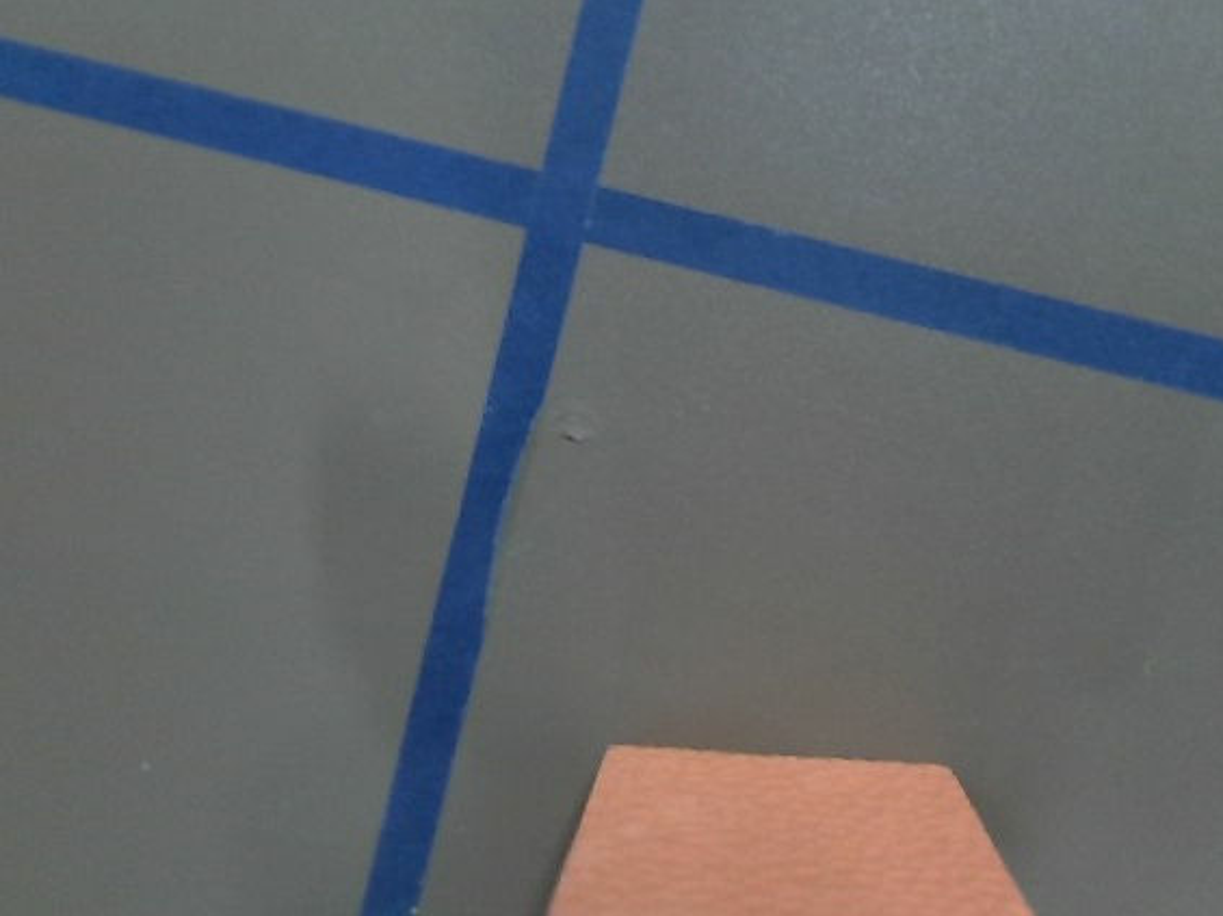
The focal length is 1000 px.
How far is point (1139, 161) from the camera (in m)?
0.169
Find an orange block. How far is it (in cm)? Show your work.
Position in the image: (704, 852)
Endpoints: (572, 848), (992, 848)
Size in pixels = 992 - 572 = 420 px
True size: about 6.0 cm
Depth = focal length * true size / size in pixels = 1000 * 6.0 / 420 = 14.3 cm
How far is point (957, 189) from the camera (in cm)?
17.0
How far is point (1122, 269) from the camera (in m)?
0.170
